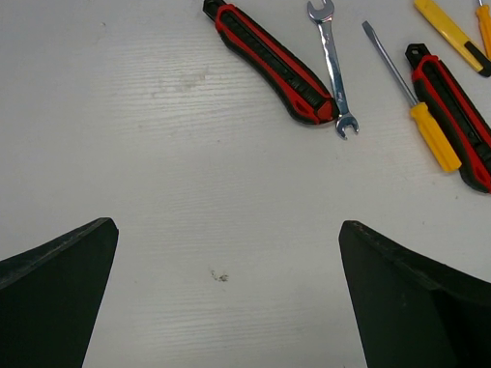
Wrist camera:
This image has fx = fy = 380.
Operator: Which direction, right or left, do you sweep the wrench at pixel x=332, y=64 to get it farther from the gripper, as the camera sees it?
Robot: right
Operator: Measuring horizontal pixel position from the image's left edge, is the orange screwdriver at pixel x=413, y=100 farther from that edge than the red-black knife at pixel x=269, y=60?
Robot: yes
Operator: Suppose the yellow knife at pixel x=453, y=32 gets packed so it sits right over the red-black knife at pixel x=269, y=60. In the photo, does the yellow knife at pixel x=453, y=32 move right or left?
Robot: left
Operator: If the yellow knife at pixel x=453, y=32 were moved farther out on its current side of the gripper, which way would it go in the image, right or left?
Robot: right
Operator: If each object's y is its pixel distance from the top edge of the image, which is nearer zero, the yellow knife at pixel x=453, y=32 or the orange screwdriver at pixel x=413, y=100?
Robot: the yellow knife
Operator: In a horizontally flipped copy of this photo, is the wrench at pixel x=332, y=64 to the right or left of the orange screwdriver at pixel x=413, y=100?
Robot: right
